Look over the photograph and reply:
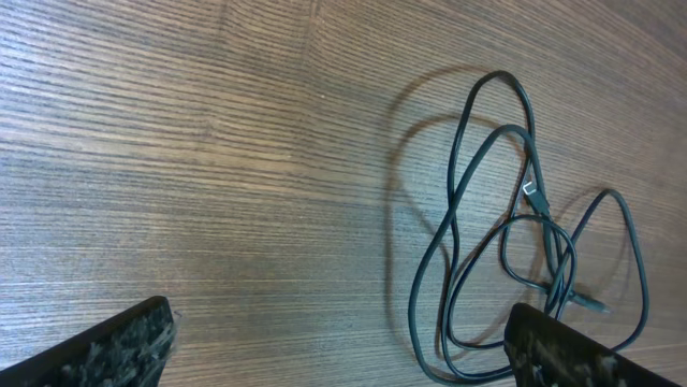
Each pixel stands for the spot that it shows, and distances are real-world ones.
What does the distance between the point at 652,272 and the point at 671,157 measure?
118mm

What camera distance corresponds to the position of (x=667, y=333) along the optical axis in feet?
1.286

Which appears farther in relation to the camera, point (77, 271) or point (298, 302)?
point (298, 302)

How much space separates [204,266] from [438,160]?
5.47 inches

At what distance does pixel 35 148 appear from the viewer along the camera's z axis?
0.129 metres

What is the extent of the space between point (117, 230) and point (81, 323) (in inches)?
1.73

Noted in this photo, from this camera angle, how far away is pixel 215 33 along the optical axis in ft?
0.471

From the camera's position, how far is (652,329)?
374mm

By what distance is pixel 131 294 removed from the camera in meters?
0.154

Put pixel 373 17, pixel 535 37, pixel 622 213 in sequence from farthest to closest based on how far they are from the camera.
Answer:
pixel 622 213, pixel 535 37, pixel 373 17

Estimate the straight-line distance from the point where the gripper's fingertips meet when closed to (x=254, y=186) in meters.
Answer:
0.090

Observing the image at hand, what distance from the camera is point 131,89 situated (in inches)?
5.38

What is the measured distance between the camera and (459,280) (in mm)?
235

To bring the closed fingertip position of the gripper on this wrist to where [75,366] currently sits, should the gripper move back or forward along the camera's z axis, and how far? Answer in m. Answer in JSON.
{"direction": "back", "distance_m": 0.034}

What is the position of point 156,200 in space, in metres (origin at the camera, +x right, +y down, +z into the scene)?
(-0.081, 0.003, 0.149)

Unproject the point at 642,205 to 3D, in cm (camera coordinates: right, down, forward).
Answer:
(26.6, 1.0, 30.7)

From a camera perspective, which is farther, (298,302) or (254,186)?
(298,302)

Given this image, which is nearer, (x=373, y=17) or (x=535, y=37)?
(x=373, y=17)

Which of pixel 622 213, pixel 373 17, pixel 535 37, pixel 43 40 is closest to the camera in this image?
pixel 43 40

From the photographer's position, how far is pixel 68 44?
126 mm

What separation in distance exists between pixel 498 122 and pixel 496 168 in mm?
29

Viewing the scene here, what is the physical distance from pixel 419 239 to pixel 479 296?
0.077 m

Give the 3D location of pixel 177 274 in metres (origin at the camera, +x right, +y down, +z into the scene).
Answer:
(-0.077, 0.037, 0.160)

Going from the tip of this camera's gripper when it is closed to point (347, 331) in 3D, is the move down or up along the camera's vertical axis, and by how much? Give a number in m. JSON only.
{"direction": "down", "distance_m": 0.048}

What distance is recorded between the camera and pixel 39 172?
131 mm

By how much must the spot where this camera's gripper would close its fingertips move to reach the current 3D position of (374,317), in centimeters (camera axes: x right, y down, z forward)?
(1.9, 4.2, 11.8)
